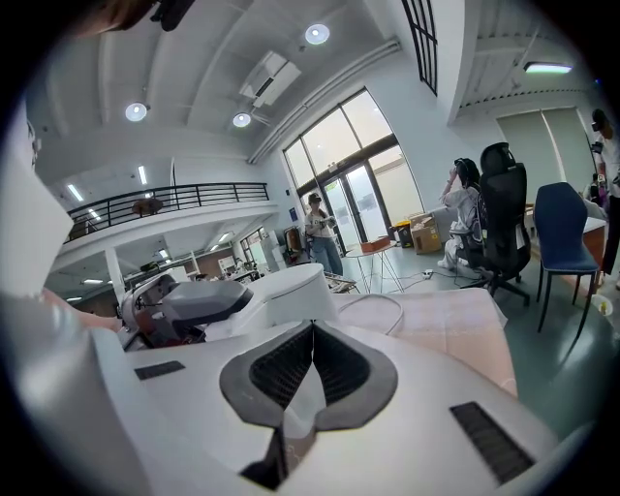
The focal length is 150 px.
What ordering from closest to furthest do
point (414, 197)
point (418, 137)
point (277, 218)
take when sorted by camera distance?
point (418, 137) → point (414, 197) → point (277, 218)

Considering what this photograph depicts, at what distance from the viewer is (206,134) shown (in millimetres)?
3689

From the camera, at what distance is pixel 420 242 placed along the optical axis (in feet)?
8.003

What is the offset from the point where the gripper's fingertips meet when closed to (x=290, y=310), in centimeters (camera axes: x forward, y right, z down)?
(4.5, -1.7, 1.7)

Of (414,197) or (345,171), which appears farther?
(345,171)

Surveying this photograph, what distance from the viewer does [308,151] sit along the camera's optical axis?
4.248m

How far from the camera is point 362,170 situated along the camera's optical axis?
3.597 m

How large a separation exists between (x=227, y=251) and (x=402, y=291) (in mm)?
7036

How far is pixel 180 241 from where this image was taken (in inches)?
158.67

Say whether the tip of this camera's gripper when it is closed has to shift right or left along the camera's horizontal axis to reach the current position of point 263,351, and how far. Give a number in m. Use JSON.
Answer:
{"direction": "left", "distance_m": 0.018}

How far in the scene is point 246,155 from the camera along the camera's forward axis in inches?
188.78

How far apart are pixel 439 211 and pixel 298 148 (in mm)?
4466

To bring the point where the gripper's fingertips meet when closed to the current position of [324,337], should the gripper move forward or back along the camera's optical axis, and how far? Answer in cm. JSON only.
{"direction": "back", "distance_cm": 1.9}

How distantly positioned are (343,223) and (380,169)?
1.834m

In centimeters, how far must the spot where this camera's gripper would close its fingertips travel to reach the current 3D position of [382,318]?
38.5

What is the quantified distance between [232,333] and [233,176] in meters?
5.727

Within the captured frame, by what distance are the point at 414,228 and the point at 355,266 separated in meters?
1.486

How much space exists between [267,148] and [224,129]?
1.736 metres

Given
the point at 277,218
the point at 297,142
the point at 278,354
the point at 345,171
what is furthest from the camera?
the point at 277,218

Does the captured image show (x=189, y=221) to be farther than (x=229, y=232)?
No

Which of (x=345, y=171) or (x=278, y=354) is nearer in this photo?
(x=278, y=354)

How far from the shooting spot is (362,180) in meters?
3.678

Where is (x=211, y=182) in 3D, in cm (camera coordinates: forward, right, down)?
(391.3, -320.3, -205.5)

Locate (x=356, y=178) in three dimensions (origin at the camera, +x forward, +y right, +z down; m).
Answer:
(3.767, 1.227, -1.901)

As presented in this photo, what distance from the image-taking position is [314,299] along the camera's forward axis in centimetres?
17.1

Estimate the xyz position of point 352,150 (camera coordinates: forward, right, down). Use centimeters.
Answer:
(353.7, 110.8, -266.0)

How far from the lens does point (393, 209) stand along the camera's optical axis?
342.4cm
